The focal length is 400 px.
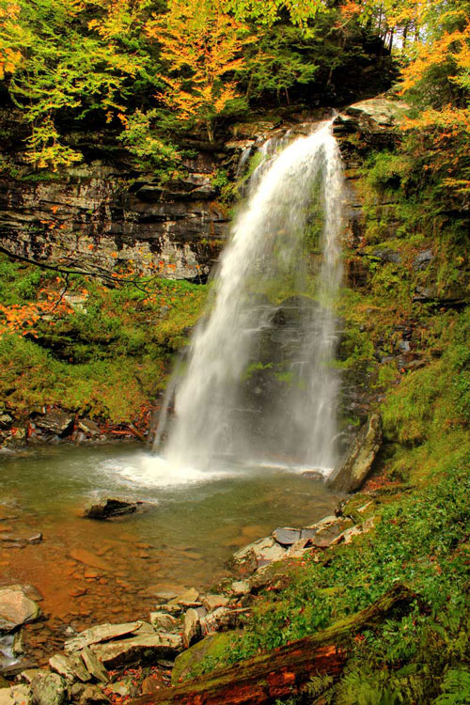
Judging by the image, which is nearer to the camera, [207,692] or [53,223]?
[207,692]

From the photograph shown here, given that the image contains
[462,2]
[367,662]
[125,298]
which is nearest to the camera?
[367,662]

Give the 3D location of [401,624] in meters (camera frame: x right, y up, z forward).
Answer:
(0.89, -1.45, 2.12)

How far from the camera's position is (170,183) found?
15.4m

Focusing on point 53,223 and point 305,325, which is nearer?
point 305,325

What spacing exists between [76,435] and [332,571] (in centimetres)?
890

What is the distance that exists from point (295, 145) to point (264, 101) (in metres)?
5.04

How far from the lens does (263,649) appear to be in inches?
106

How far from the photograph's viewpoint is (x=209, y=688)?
1.96m

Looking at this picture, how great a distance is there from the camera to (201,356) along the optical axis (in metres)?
12.2

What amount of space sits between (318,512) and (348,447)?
8.44 feet

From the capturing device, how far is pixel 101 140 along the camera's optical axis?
1584cm

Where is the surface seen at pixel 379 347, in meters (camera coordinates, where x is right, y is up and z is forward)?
(3.67, 0.13, 10.12)

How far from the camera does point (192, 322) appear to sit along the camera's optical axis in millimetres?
13141

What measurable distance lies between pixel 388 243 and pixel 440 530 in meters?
9.57

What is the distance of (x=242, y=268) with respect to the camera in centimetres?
1330

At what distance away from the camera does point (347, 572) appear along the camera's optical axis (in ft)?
11.9

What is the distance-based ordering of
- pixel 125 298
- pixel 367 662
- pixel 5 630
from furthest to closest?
pixel 125 298
pixel 5 630
pixel 367 662

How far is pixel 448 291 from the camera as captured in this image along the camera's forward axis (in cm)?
980

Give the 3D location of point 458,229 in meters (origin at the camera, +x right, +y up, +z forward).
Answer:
(5.63, 3.10, 10.05)

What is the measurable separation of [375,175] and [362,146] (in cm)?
154

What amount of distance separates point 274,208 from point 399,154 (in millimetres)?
4109
